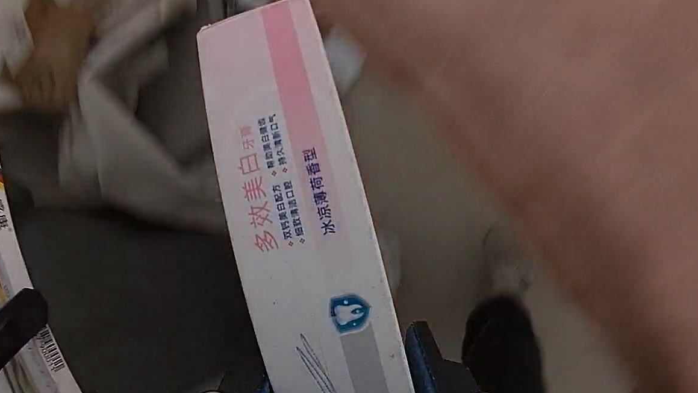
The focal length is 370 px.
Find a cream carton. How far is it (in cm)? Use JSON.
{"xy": [294, 199], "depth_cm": 8.6}
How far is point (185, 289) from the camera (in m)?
0.71
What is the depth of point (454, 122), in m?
0.16
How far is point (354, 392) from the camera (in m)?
0.09
